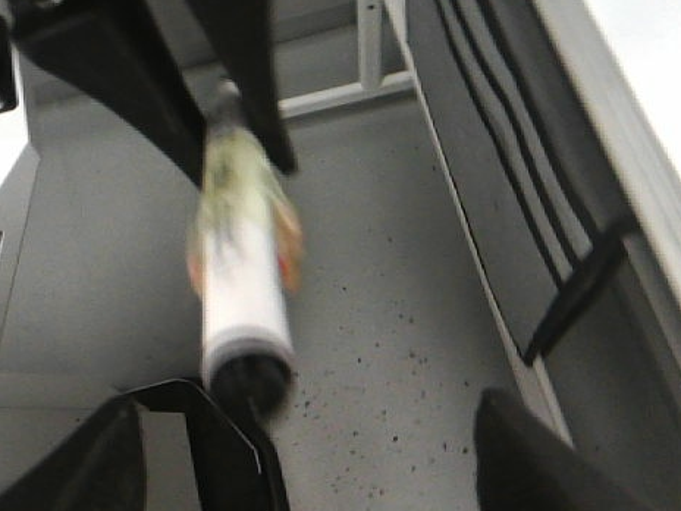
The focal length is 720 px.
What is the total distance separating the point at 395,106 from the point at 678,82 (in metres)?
1.021

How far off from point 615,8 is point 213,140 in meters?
0.216

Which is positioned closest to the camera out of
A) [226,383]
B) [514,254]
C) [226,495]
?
[226,383]

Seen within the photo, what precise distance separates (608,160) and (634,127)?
0.017 metres

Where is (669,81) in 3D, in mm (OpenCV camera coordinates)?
(130, -69, 293)

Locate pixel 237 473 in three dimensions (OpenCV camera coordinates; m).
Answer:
(-0.135, 0.284, 0.935)

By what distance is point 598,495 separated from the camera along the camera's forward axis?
0.279ft

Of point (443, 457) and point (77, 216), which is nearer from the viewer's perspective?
point (443, 457)

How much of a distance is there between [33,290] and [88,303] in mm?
102

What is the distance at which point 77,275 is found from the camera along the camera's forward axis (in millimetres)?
1195

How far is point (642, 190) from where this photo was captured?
29.4 centimetres

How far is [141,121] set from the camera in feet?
0.571

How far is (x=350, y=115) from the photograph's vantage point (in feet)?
4.234

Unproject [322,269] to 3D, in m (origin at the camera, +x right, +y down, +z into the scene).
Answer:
(-0.030, 0.023, 1.177)

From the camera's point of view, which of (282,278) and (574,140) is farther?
(574,140)

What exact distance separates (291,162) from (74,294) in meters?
1.075

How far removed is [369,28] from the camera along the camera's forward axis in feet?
3.537

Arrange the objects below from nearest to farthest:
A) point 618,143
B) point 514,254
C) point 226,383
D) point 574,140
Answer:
point 226,383 → point 618,143 → point 574,140 → point 514,254

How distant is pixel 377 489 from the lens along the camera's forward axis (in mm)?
1032

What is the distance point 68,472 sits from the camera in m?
0.087

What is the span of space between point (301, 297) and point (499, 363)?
32.3cm

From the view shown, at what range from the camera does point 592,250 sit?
0.445 meters

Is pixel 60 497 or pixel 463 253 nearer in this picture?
pixel 60 497
